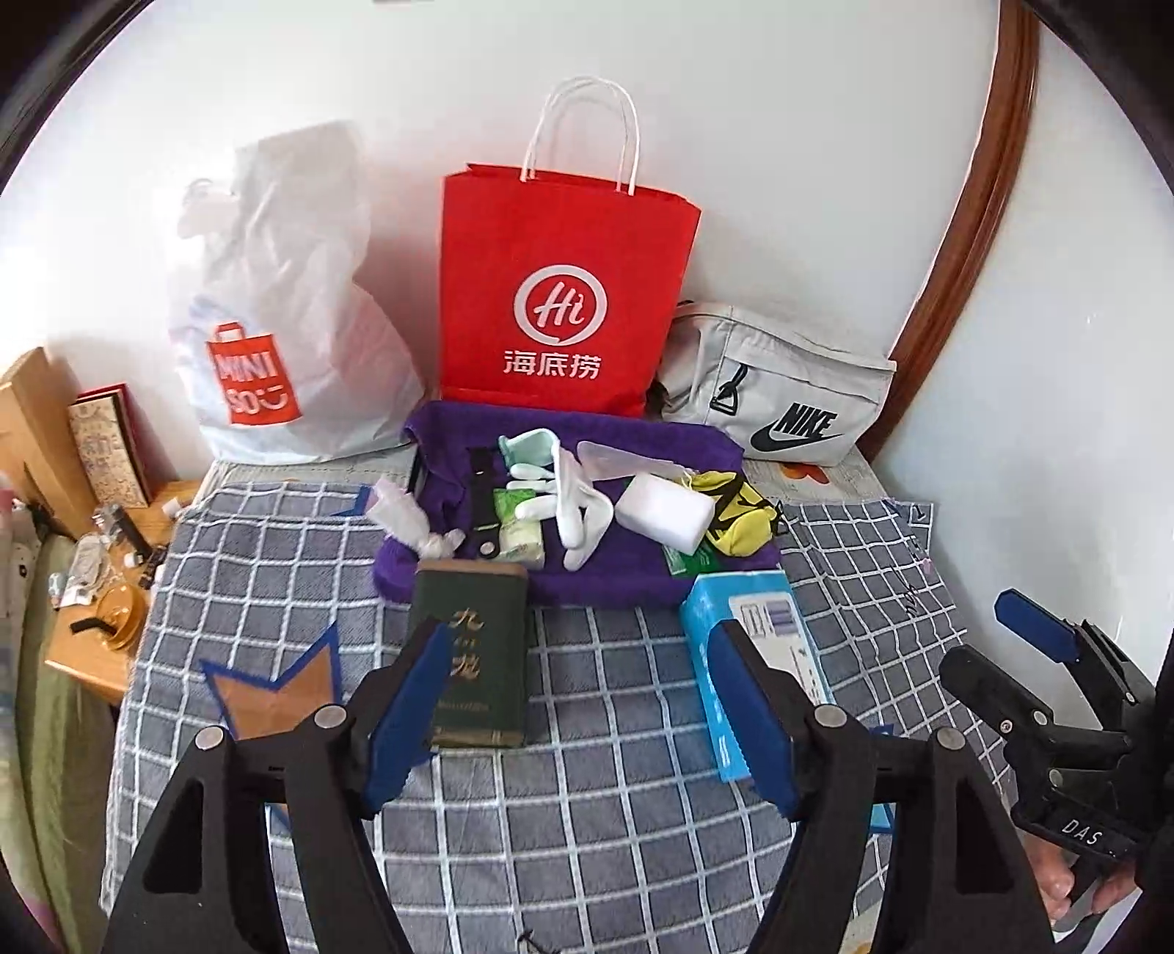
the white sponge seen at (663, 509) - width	0.056 m
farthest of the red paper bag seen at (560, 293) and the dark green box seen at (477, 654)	The red paper bag
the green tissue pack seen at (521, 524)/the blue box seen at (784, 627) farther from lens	The green tissue pack
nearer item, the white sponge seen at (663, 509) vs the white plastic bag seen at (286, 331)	The white plastic bag
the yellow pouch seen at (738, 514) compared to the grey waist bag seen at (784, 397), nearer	The yellow pouch
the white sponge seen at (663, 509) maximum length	0.085 m
